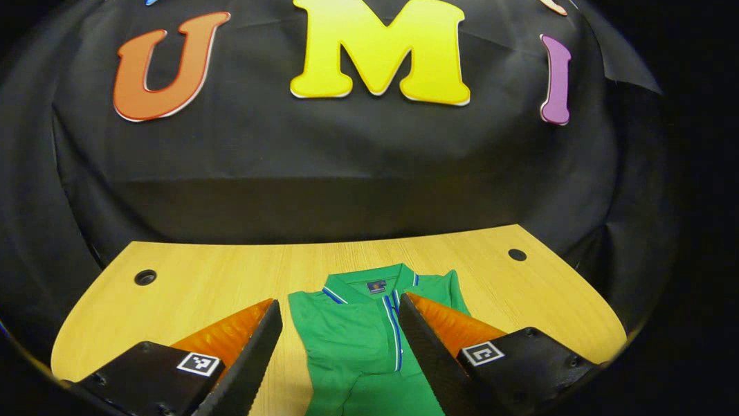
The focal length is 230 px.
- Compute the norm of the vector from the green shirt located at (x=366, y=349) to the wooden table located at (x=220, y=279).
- roughly 0.298 m
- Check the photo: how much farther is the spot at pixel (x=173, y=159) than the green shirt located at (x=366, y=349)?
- Just about 0.050 m.
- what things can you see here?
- there's a green shirt on a wooden table, a black backdrop with colorful letters, and two gripper fingers with markers on them.
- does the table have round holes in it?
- yes, there's a dark round hole on each side of the table.
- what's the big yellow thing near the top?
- it's a letter m stuck on the dark backdrop.
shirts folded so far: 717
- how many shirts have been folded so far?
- 717 shirts
